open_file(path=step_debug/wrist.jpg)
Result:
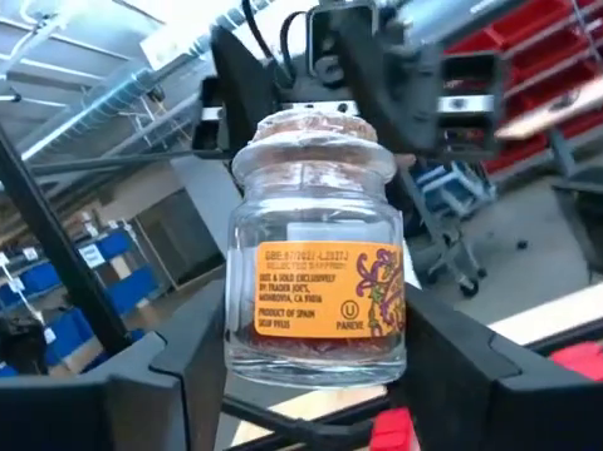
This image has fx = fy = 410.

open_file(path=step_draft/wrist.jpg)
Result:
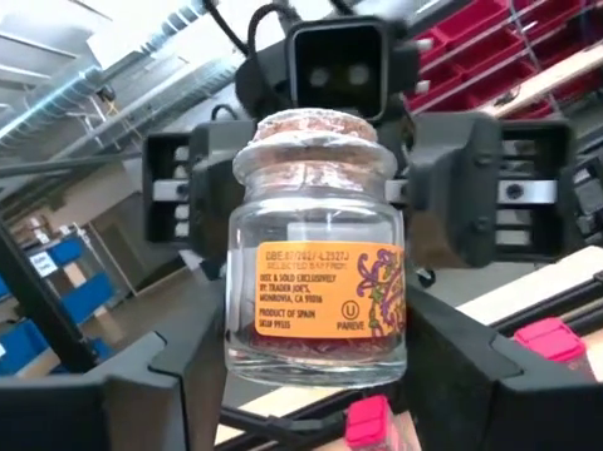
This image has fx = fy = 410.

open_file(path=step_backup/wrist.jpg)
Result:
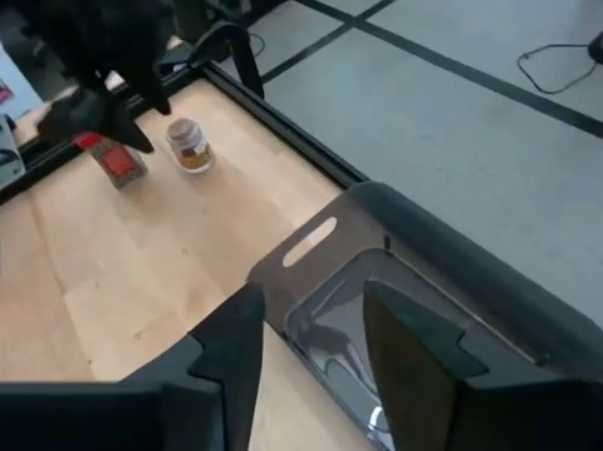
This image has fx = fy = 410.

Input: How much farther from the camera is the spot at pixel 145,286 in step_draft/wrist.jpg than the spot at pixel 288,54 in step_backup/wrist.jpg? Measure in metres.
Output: 2.5
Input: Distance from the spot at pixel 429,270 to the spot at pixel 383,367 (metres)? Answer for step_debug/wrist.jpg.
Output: 3.1
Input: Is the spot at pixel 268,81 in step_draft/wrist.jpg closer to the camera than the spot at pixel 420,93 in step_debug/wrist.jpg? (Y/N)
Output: N
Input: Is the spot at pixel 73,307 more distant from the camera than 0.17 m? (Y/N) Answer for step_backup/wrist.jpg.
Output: Y
